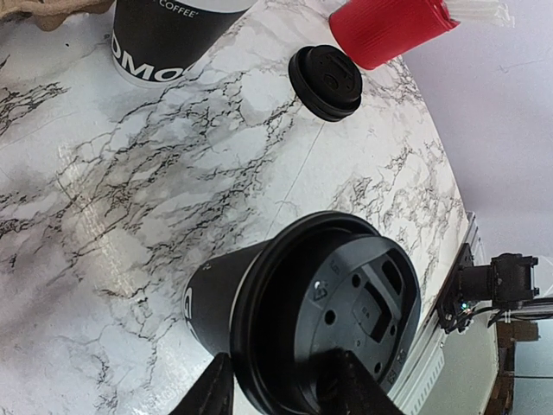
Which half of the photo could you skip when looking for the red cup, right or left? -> left
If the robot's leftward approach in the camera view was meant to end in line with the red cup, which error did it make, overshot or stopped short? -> overshot
